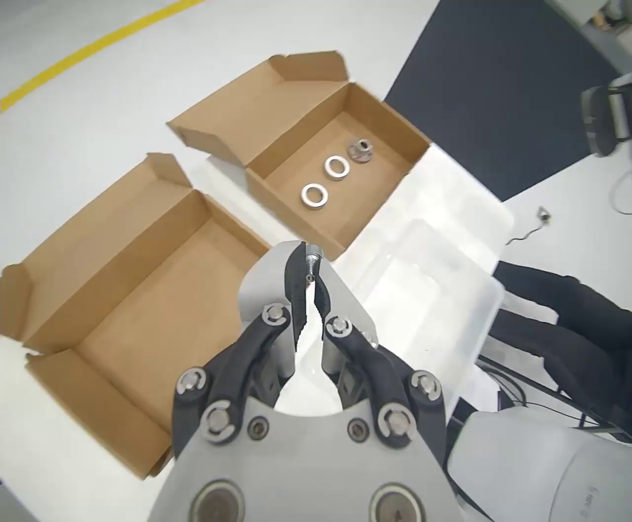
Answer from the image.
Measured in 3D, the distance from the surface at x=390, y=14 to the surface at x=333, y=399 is 10.0 feet.
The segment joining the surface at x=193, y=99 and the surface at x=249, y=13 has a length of 3.1 feet.
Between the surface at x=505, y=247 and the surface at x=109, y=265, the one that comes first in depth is the surface at x=109, y=265.
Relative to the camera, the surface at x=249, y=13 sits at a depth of 5.2 feet.
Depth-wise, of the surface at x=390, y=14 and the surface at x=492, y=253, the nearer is the surface at x=492, y=253.
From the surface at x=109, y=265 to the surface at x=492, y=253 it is 2.4 feet.
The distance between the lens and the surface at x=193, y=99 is 4.3 feet.
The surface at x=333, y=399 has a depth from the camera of 1.2 feet.
